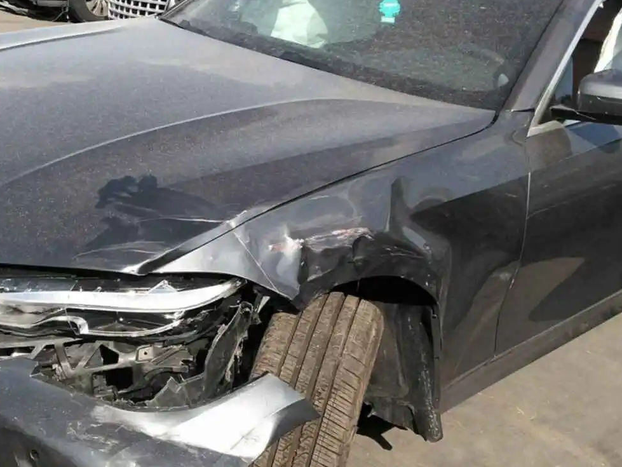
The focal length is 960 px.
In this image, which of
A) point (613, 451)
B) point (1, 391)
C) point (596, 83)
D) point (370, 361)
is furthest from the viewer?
point (613, 451)

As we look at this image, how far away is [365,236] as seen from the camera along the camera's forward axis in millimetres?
2319

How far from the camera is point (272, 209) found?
220cm

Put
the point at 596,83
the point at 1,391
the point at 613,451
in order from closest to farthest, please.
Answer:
1. the point at 1,391
2. the point at 596,83
3. the point at 613,451

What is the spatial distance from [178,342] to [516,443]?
1745mm

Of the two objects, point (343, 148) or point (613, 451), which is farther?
point (613, 451)

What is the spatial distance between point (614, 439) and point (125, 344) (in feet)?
7.13

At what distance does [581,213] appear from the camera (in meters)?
3.11

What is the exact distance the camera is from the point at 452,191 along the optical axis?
259 centimetres

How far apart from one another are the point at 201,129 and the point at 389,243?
59 centimetres

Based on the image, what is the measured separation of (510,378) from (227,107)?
5.89 ft

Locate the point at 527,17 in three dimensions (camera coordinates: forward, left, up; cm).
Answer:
(316, -69, 70)

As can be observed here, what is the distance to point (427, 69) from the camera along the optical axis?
10.2 ft

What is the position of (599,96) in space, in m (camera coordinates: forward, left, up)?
(2.90, -0.85, 0.40)

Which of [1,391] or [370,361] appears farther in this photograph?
[370,361]

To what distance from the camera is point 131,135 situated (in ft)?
8.07

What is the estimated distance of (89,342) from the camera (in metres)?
2.04

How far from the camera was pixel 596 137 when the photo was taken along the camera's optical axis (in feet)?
10.3

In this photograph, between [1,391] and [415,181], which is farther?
[415,181]

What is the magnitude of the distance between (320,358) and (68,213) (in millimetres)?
692

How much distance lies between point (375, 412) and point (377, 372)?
155 mm

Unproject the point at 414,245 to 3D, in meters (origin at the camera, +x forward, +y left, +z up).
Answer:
(2.46, -0.26, -0.03)

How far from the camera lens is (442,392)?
112 inches
